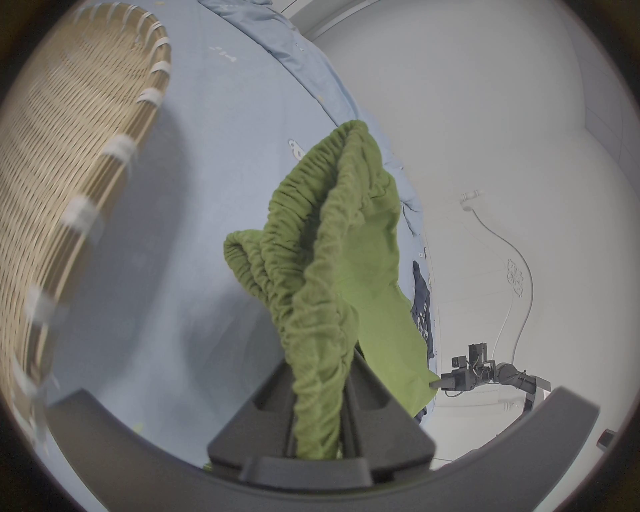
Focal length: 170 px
Query: I'd like to know which is nearer the camera: the surface at [195, 142] or the surface at [438, 267].
Result: The surface at [195, 142]
Query: distance from camera to the surface at [177, 293]? In centimeters, please. Roughly is fine.
Result: 9 centimeters
Query: how far away is the surface at [233, 184] from the camera in this shot
In centimeters, please. Roughly is fine.
Result: 14 centimeters
Query: Less than 70 centimeters between the lens and the surface at [415, 247]?
Result: No
Query: What's the depth to the surface at [472, 270]? In centimeters, please. Roughly is fine.
Result: 84 centimeters
Query: For this image, determine the depth of the surface at [252, 350]. In centimeters, please. Roughly is fine.
Result: 12 centimeters
